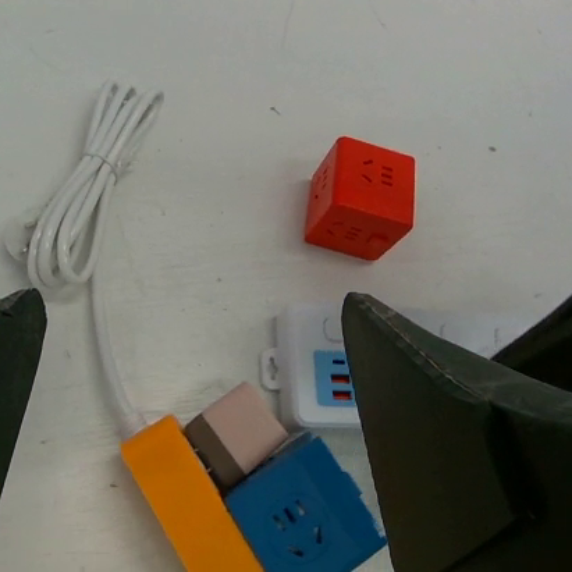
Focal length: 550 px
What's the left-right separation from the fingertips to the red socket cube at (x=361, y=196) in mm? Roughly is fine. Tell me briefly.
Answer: I'd say 104 mm to the right.
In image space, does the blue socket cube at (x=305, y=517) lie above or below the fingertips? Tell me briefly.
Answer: In the picture, the blue socket cube at (x=305, y=517) is below the fingertips.
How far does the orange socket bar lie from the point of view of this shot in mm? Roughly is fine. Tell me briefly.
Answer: It's 267 mm away.
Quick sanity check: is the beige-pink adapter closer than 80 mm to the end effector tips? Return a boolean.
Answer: false
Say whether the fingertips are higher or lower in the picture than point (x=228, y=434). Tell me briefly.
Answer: In the picture, the fingertips appear higher than point (x=228, y=434).
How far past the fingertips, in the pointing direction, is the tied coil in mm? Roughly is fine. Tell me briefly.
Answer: Approximately 169 mm.
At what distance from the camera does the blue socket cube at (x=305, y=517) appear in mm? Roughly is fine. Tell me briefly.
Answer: Close to 263 mm.
